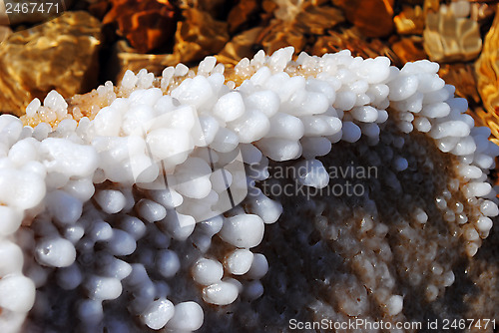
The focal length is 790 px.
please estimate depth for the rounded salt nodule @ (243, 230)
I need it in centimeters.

Roughly 26.3cm.

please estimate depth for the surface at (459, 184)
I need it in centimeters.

Roughly 32.2cm.

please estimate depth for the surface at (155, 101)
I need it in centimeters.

Roughly 26.2cm.

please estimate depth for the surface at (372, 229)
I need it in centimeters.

Roughly 29.7cm.

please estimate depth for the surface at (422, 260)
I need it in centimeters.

Roughly 30.9cm.

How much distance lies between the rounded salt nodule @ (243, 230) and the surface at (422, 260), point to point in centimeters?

Close to 8.5cm.

